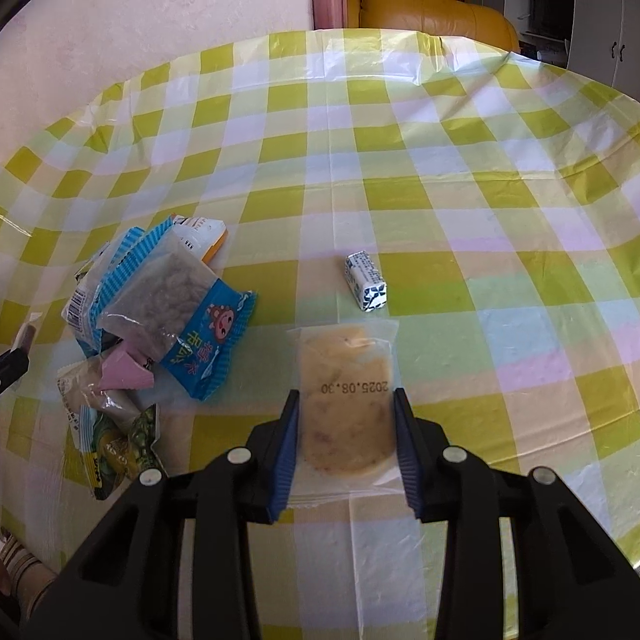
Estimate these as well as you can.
true width of the round cookie	3.4cm.
camera range to the small white-and-blue wrapped block	16.9cm.
depth at the blue-edged bag	14.0cm.
